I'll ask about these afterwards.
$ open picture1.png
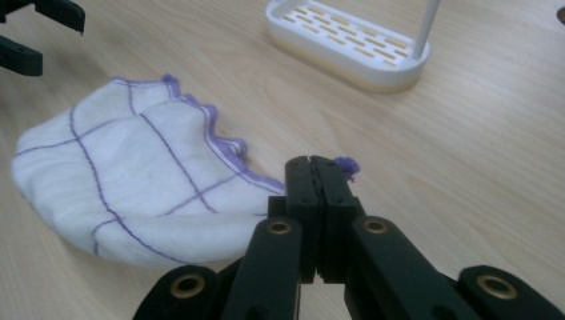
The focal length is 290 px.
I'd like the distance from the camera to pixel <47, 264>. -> 19.9 cm.
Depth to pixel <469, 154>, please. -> 21.2 cm.
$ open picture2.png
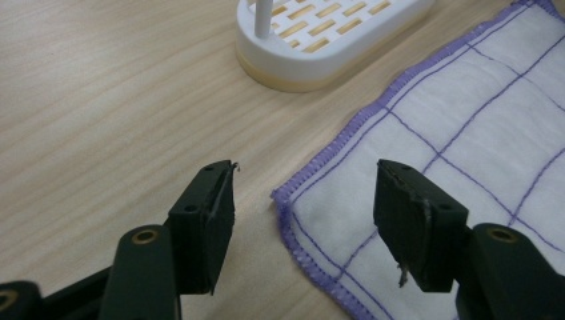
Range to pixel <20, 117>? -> 13.9 cm.
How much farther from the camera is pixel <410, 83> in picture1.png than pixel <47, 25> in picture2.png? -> 7.7 cm.
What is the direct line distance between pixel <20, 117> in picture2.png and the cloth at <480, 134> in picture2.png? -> 23.9 cm.
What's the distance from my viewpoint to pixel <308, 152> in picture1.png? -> 22.6 cm.
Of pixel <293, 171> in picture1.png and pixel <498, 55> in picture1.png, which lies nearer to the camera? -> Pixel <293, 171> in picture1.png.
